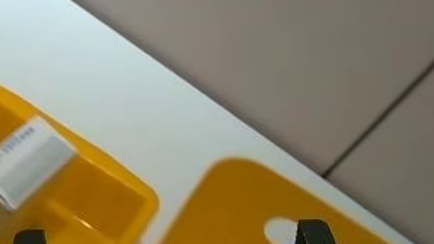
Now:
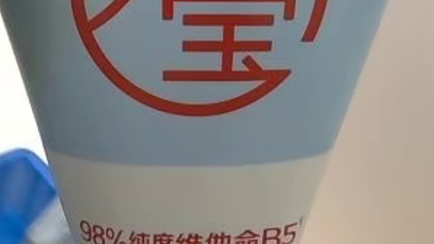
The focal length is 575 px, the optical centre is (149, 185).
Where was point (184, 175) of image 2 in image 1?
out of view
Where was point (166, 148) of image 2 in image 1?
out of view
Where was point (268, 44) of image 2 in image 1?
out of view
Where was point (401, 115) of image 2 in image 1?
out of view
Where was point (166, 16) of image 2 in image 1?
out of view
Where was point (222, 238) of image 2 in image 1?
out of view
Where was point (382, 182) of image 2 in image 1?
out of view
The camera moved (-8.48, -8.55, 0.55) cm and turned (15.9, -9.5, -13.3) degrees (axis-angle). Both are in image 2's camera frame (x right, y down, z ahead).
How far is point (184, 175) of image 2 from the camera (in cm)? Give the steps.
In image 1: out of view, so can't triangulate
Estimated depth ≈ 9.4 cm
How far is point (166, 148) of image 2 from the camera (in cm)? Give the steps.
In image 1: out of view, so can't triangulate
Estimated depth ≈ 9.1 cm
